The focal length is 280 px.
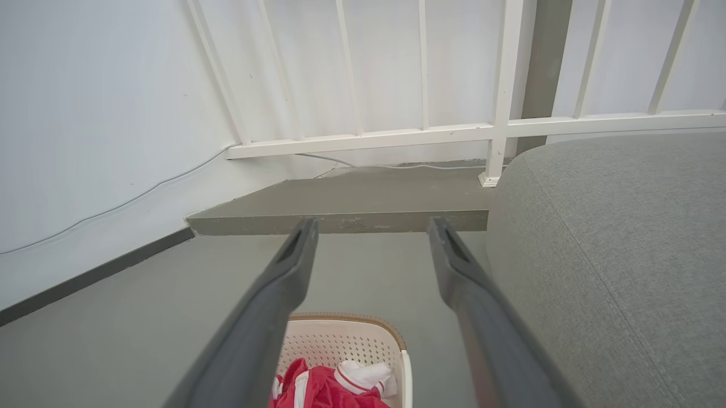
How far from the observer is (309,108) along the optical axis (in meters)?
1.037

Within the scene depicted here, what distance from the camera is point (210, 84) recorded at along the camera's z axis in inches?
32.77

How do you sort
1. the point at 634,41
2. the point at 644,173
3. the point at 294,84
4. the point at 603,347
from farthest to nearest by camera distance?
the point at 294,84 → the point at 634,41 → the point at 644,173 → the point at 603,347

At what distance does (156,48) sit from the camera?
2.388 ft

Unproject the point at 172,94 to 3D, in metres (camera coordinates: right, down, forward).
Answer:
(-0.555, -0.309, 0.788)

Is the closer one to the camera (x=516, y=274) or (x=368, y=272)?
(x=516, y=274)

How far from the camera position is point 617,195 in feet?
1.003

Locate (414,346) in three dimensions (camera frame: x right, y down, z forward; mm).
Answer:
(97, 278, 530)

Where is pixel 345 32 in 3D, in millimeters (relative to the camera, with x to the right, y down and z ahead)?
(-45, -420, 684)

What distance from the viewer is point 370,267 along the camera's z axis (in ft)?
2.386

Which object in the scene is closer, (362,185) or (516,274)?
(516,274)

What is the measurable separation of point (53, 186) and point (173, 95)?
403 mm

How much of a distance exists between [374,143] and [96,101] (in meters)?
0.754

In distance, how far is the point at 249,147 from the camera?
2.984 ft

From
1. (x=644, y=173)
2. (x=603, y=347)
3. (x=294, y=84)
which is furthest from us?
(x=294, y=84)

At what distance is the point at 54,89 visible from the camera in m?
0.645

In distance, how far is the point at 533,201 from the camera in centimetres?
38.2

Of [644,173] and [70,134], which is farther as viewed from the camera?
[70,134]

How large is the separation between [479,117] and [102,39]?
1111 mm

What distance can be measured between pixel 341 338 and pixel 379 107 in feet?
2.580

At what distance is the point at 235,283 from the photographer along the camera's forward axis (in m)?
0.753

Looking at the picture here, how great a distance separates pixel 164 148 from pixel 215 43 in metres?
0.346

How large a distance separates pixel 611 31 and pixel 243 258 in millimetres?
1156
